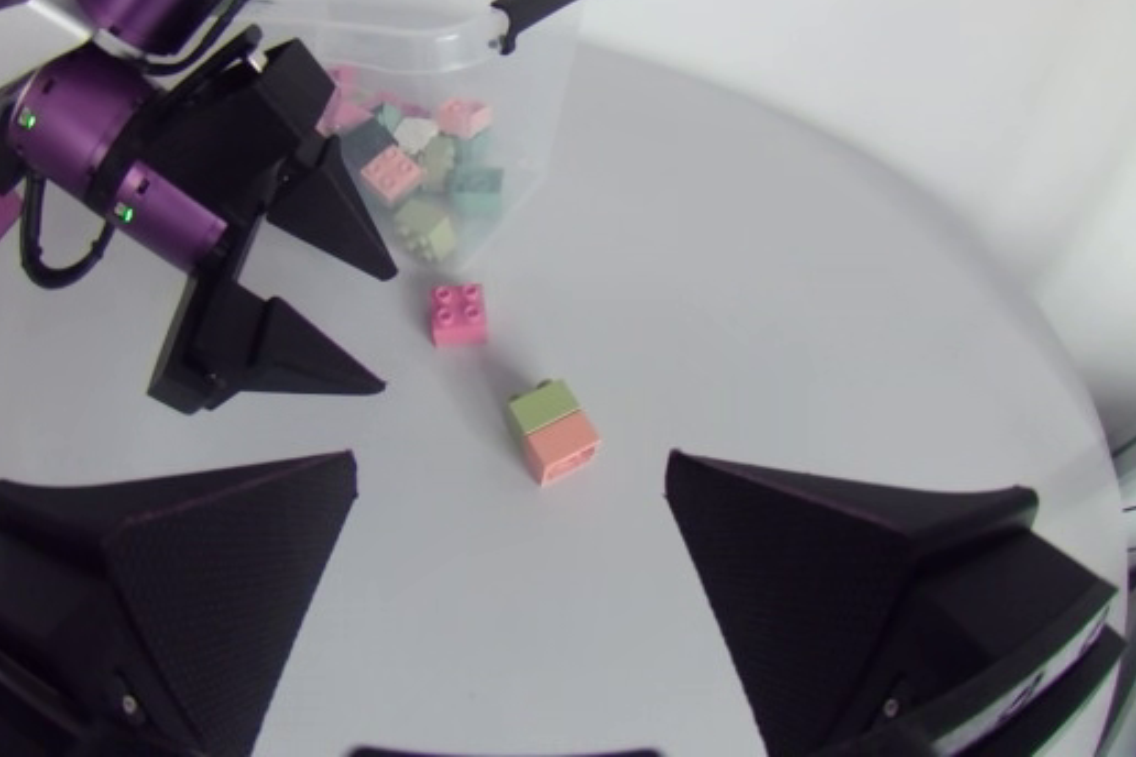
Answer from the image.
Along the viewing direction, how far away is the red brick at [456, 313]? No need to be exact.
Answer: Around 29 centimetres
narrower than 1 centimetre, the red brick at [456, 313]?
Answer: Nope
